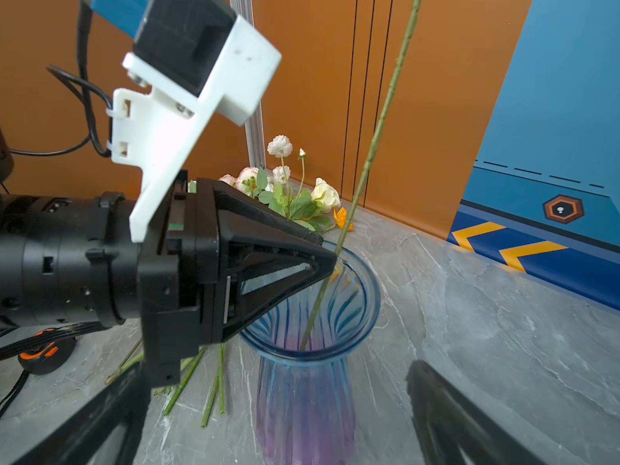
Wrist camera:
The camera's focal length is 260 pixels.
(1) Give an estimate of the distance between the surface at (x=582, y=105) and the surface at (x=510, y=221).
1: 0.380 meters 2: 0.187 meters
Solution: 2
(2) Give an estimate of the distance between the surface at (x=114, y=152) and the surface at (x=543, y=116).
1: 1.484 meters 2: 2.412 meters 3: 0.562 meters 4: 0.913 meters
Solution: 3
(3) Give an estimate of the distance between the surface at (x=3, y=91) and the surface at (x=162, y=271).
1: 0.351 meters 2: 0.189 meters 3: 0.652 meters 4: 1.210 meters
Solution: 3
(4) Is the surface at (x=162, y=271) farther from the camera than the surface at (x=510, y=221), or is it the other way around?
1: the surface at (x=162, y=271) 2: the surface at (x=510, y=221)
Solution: 2
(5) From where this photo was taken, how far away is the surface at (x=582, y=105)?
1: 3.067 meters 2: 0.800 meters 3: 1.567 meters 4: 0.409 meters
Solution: 4
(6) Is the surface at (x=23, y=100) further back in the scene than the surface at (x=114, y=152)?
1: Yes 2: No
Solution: 1
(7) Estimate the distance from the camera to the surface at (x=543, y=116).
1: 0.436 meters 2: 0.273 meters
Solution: 1
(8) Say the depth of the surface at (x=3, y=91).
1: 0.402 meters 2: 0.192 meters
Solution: 1
